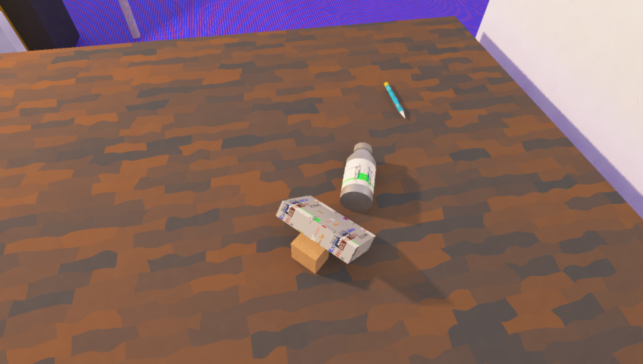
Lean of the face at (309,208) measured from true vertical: 50°
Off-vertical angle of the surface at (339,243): 40°
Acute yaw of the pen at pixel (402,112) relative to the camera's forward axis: 15°
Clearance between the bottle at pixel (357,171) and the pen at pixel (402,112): 13 centimetres
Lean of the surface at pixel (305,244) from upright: 90°
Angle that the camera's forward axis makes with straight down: 40°
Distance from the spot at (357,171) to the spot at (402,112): 22 centimetres
